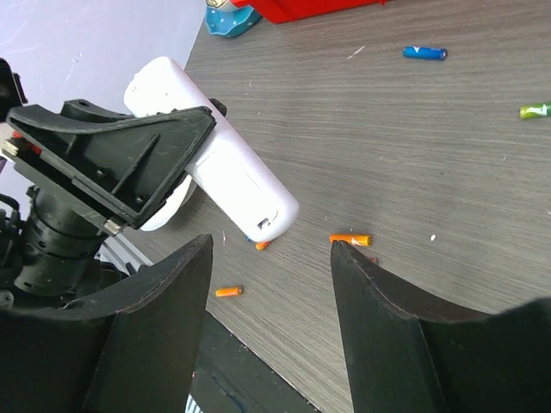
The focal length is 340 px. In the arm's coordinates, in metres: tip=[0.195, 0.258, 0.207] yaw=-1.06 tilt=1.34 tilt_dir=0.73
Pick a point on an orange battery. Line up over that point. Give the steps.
Orange battery: at (360, 240)
Going straight down, the gripper lands at: (428, 290)
Offset right in the picture ≈ -0.052 m
Offset up in the picture ≈ 0.050 m
Picture right, in the arm's axes = (cos(yaw), sin(yaw)) = (cos(-1.06), sin(-1.06)) = (0.489, -0.872)
Picture up, in the arm's axes = (-sin(yaw), cos(yaw)) = (0.872, 0.489)
Move = offset right × picture right + offset up × picture up = -0.052 × (0.489, -0.872) + 0.050 × (0.872, 0.489) = (0.018, 0.070) m
New position = tip + move = (0.195, 0.258) + (0.018, 0.070) = (0.213, 0.328) m
Length of the move = √(0.018² + 0.070²) = 0.072 m
Lined up to begin with (within 0.02 m)? 0.072 ≥ 0.02, so no
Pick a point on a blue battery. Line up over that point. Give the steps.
Blue battery: at (414, 52)
Going straight down, the gripper lands at: (428, 290)
Offset right in the picture ≈ 0.029 m, after correcting for the viewing angle (in raw pixels, the point is left of the landing spot)
Offset up in the picture ≈ 0.228 m
Picture right, in the arm's axes = (cos(yaw), sin(yaw)) = (cos(-1.06), sin(-1.06)) = (0.489, -0.872)
Picture up, in the arm's axes = (-sin(yaw), cos(yaw)) = (0.872, 0.489)
Move = offset right × picture right + offset up × picture up = 0.029 × (0.489, -0.872) + 0.228 × (0.872, 0.489) = (0.213, 0.086) m
New position = tip + move = (0.195, 0.258) + (0.213, 0.086) = (0.408, 0.344) m
Length of the move = √(0.213² + 0.086²) = 0.230 m
Lined up to begin with (within 0.02 m)? 0.230 ≥ 0.02, so no
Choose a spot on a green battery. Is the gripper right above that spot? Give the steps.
Green battery: at (536, 109)
Going straight down, the gripper lands at: (428, 290)
Offset right in the picture ≈ 0.104 m
Offset up in the picture ≈ 0.123 m
Picture right, in the arm's axes = (cos(yaw), sin(yaw)) = (cos(-1.06), sin(-1.06)) = (0.489, -0.872)
Picture up, in the arm's axes = (-sin(yaw), cos(yaw)) = (0.872, 0.489)
Move = offset right × picture right + offset up × picture up = 0.104 × (0.489, -0.872) + 0.123 × (0.872, 0.489) = (0.158, -0.031) m
New position = tip + move = (0.195, 0.258) + (0.158, -0.031) = (0.353, 0.227) m
Length of the move = √(0.158² + (-0.031)²) = 0.161 m
Lined up (within 0.02 m)? 0.161 ≥ 0.02, so no
